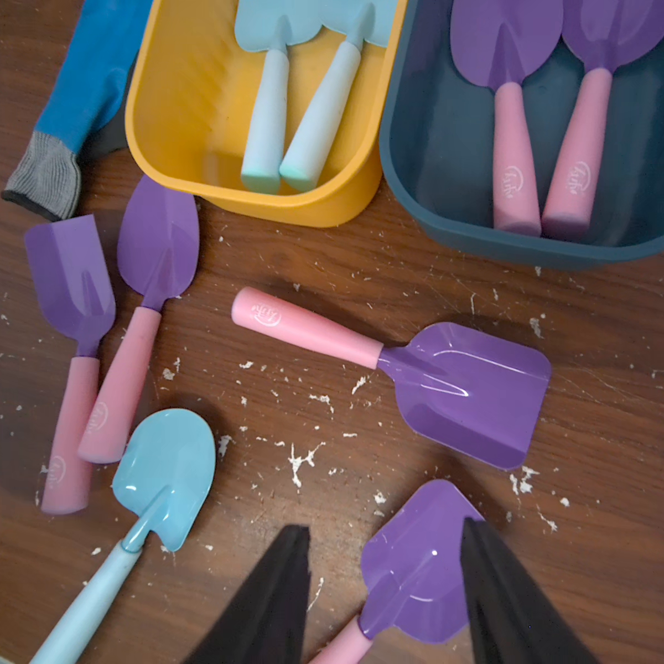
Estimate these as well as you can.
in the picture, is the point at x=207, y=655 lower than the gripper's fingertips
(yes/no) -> yes
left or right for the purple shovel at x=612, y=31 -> right
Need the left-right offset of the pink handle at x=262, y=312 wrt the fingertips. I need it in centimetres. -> 7.3 left
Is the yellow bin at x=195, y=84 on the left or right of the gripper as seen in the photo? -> left
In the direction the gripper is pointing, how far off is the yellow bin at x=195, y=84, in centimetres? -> 26.1
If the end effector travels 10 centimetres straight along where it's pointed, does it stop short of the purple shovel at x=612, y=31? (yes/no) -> yes
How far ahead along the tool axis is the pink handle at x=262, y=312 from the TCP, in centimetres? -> 16.5
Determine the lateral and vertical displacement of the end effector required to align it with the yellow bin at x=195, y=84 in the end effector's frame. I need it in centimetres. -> 13.1 left, 11.9 up
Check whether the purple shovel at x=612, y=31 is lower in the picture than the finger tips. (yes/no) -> no
